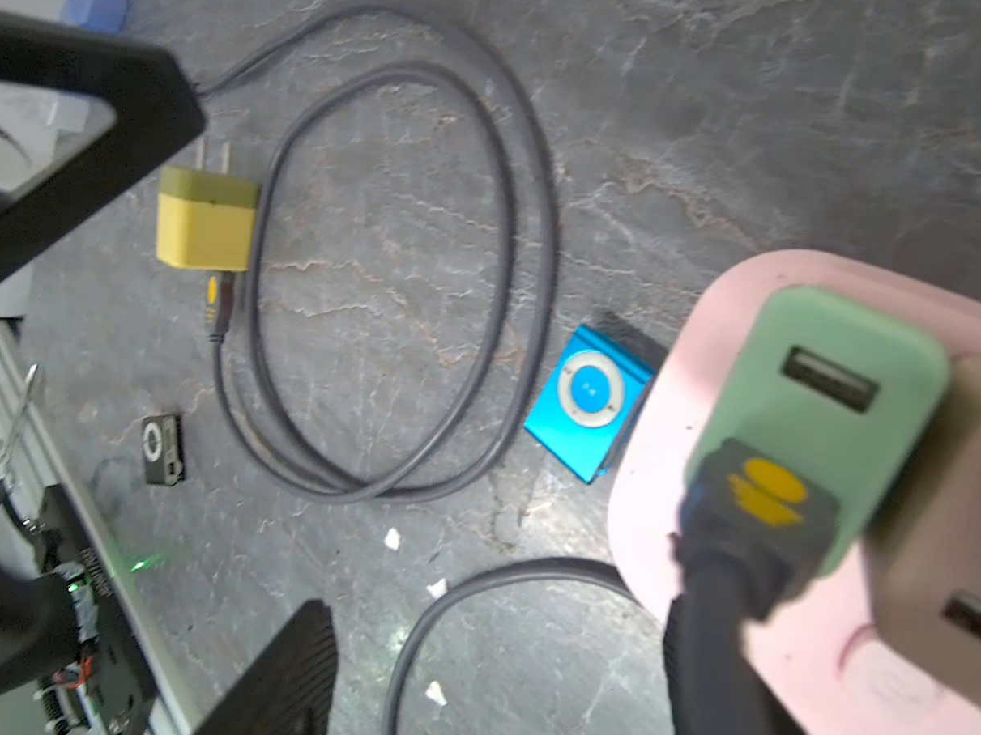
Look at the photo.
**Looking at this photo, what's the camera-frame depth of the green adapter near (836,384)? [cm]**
7.8

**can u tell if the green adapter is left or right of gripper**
right

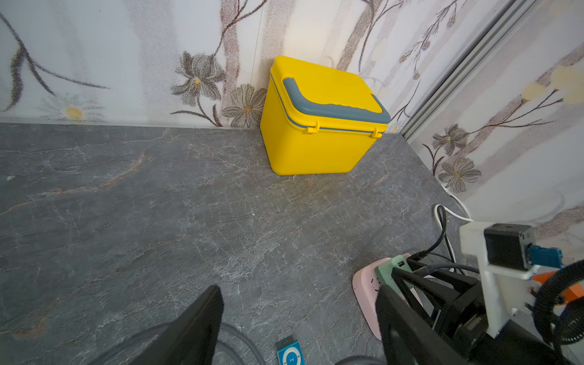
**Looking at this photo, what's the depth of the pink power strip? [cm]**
31.2

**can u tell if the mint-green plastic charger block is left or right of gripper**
right

